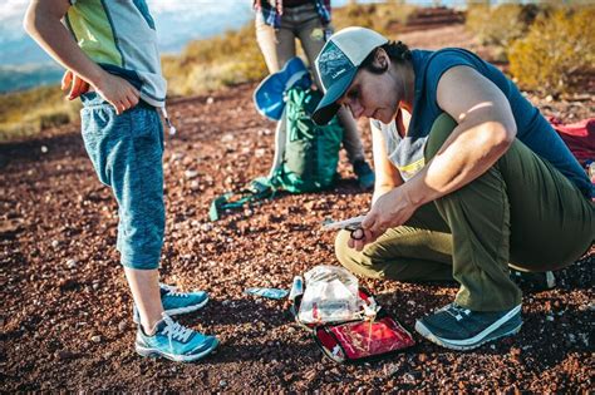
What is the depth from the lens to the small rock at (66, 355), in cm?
242.4
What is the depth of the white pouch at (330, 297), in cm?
246.1
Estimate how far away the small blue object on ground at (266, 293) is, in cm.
271.7
